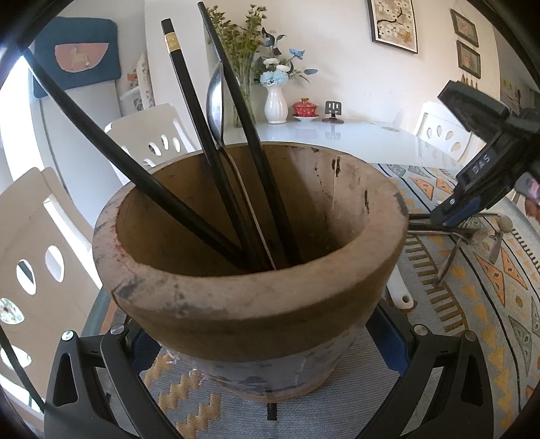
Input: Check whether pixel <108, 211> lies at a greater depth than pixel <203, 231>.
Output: no
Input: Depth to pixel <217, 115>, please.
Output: 8 centimetres
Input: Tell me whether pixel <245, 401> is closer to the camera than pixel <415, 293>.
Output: yes
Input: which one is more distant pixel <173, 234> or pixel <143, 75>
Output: pixel <143, 75>
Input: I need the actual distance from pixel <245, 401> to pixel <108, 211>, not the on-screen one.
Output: 13 centimetres
